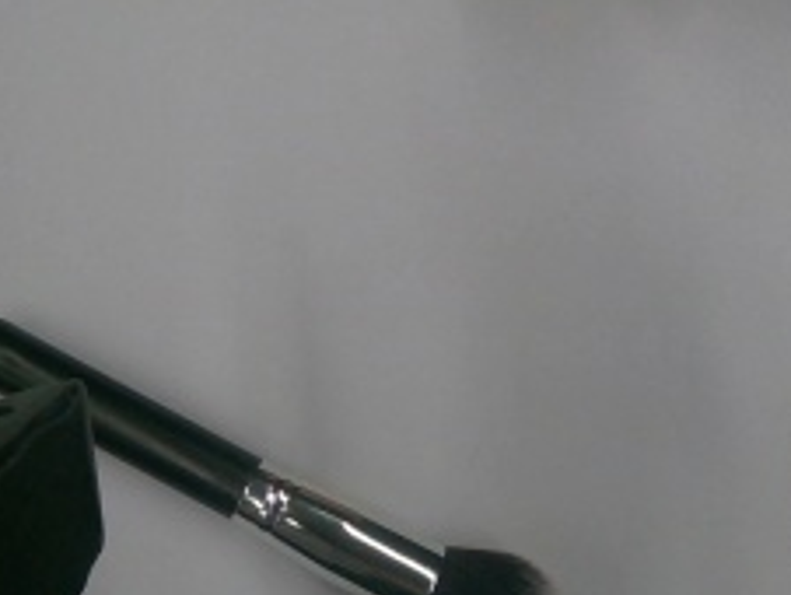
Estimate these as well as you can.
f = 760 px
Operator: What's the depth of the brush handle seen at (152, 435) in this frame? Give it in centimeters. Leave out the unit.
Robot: 18.5
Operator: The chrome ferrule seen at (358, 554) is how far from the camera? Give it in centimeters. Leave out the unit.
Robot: 18.3
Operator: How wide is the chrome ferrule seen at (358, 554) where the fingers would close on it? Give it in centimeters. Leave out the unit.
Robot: 1.6
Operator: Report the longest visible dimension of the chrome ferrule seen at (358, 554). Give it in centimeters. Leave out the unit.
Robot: 5.1
